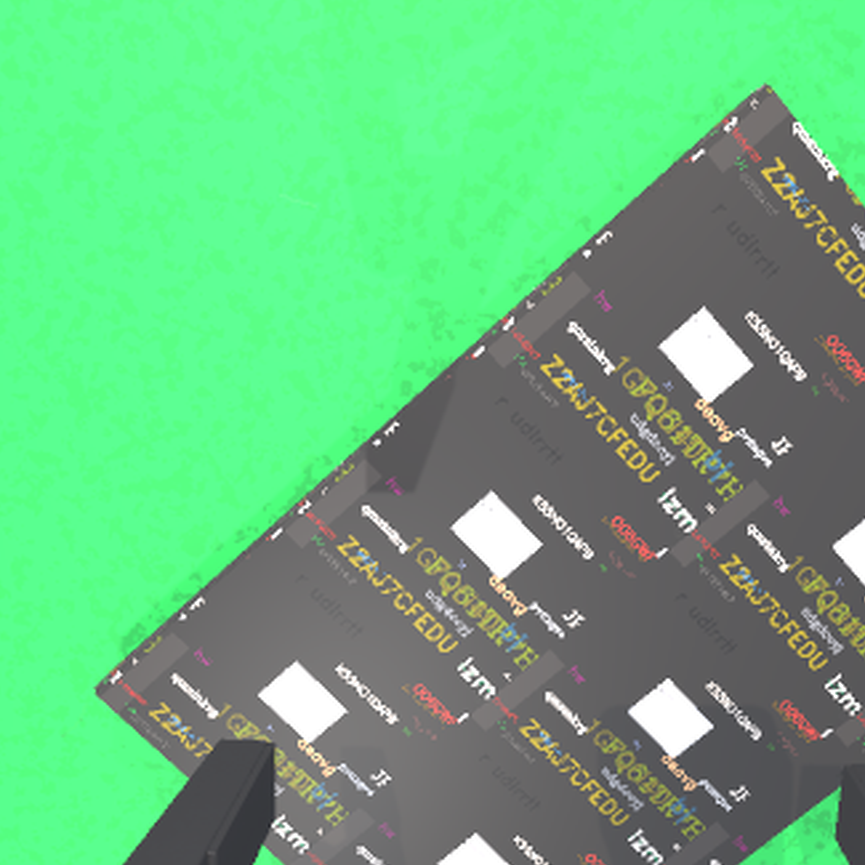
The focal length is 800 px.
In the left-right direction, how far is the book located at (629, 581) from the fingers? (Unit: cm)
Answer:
Right 1.9cm.
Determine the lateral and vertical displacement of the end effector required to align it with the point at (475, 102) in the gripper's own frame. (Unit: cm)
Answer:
Left 1.8cm, then up 13.0cm.
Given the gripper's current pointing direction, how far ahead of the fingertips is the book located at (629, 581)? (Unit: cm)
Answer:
~5.6cm.
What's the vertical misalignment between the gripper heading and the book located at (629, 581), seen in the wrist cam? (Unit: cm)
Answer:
Up 1.7cm.
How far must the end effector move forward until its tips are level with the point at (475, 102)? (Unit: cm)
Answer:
~6.6cm.
